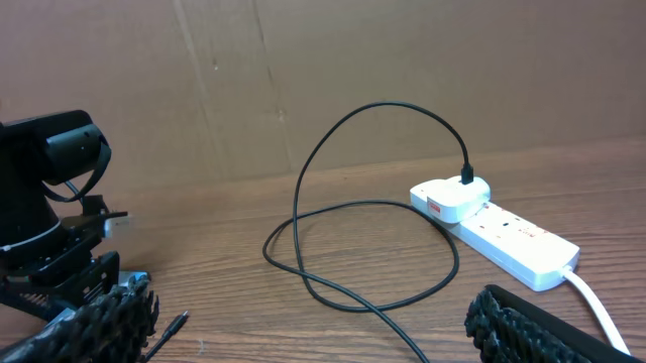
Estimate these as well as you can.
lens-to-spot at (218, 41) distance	583 millimetres
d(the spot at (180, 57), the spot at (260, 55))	155 millimetres
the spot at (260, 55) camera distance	584 millimetres
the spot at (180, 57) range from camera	604 millimetres
